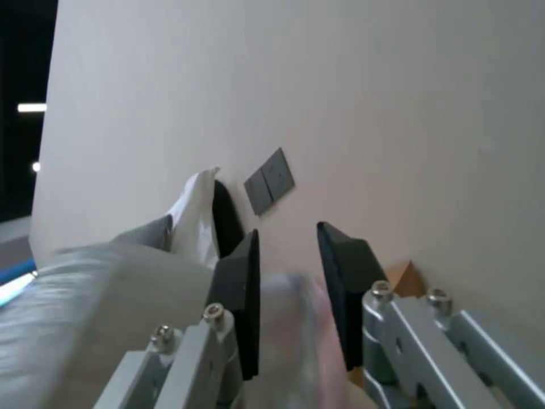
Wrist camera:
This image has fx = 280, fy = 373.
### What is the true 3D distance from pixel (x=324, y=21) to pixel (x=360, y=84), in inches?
approx. 5.6 in

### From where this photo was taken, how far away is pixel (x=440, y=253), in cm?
approx. 55.8 cm

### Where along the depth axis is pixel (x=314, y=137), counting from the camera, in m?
approx. 0.702 m

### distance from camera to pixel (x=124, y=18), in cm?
approx. 115.9 cm

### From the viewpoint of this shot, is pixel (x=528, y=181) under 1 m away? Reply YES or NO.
YES

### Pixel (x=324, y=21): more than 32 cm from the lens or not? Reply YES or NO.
YES

